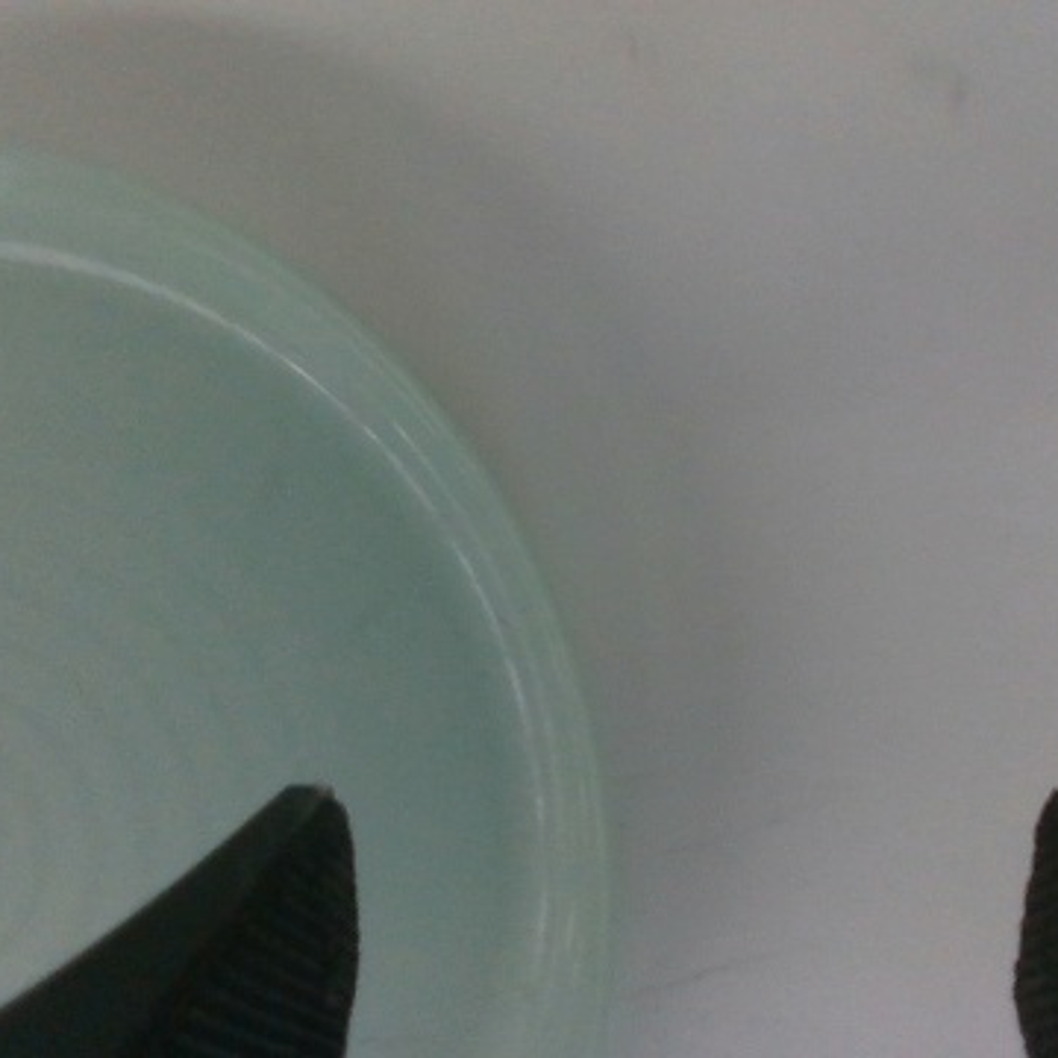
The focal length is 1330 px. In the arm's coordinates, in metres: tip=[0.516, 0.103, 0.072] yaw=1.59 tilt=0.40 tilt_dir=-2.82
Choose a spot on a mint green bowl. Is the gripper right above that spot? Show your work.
Mint green bowl: at (107, 571)
Spot straight below the gripper: (727, 772)
Gap right in the picture ~ -0.085 m
Gap up in the picture ~ 0.027 m
Picture right, in the arm's axes = (cos(yaw), sin(yaw)) = (cos(1.59), sin(1.59)) = (-0.019, 1.000)
Picture up, in the arm's axes = (-sin(yaw), cos(yaw)) = (-1.000, -0.019)
Move = gap right * picture right + gap up * picture up = -0.085 * (-0.019, 1.000) + 0.027 * (-1.000, -0.019) = (-0.025, -0.086) m
Target = tip + move = (0.516, 0.103) + (-0.025, -0.086) = (0.491, 0.017) m
Length of the move = sqrt((-0.025)**2 + (-0.086)**2) = 0.090 m
Lined up (within 0.02 m)? 0.090 >= 0.02, so no
